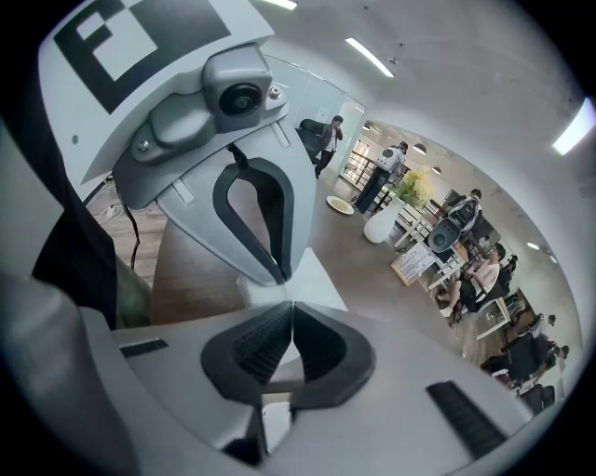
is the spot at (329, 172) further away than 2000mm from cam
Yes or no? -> yes
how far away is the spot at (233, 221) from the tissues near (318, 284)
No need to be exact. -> 87mm
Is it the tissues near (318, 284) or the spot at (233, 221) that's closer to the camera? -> the spot at (233, 221)
